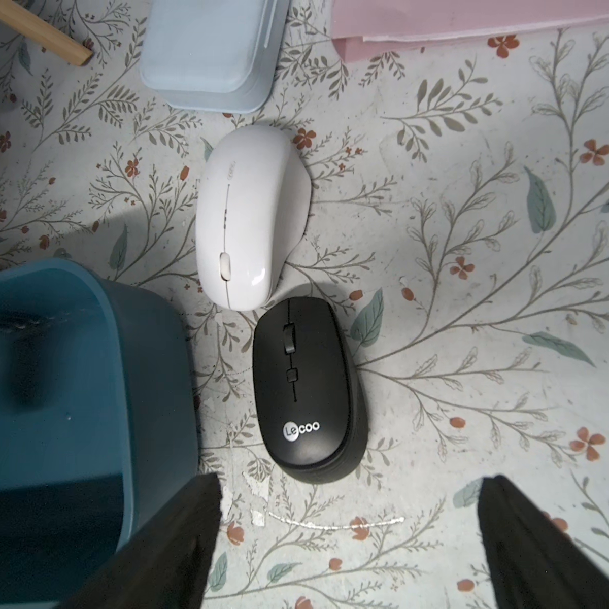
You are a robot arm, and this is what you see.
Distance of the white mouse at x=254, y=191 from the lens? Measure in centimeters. Around 20 cm
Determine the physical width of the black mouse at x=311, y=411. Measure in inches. Around 2 in
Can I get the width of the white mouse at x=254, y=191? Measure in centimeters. Around 7 cm
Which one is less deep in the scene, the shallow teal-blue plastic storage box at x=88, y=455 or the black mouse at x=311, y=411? The black mouse
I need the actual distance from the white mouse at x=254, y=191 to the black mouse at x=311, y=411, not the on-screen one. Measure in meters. Around 0.12 m
